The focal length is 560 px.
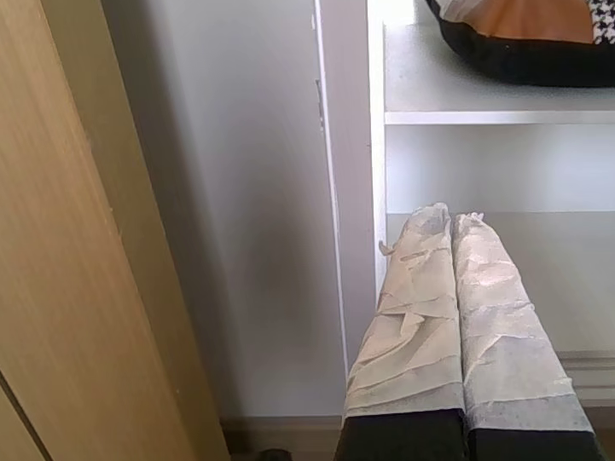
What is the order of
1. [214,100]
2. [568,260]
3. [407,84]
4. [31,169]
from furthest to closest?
[568,260], [407,84], [214,100], [31,169]

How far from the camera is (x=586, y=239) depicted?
1.120 metres

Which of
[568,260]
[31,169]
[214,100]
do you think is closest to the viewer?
[31,169]

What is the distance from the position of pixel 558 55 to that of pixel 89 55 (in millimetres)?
591

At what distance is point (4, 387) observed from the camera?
0.426 m

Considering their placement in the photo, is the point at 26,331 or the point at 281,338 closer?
the point at 26,331

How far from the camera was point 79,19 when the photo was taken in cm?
27.7

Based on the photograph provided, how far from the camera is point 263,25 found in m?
0.528

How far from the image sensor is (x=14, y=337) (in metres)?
0.392

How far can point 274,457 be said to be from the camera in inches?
33.92

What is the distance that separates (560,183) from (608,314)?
35.1 centimetres

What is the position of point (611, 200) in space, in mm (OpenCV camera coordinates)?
(693, -69, 1188)

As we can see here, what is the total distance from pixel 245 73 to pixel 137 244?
0.272 meters

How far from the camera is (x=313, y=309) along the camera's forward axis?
71.6cm

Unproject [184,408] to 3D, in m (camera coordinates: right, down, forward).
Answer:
(-0.085, 0.127, 0.411)

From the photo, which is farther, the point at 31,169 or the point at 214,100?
the point at 214,100

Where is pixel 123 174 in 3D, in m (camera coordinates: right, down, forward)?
(-0.095, -0.029, 0.314)

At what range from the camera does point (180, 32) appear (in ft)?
1.748

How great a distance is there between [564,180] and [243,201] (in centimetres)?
84.7

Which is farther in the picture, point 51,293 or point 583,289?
point 583,289

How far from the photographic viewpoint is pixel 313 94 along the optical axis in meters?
0.563

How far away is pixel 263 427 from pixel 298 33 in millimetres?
563

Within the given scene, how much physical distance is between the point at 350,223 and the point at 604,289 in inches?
24.85
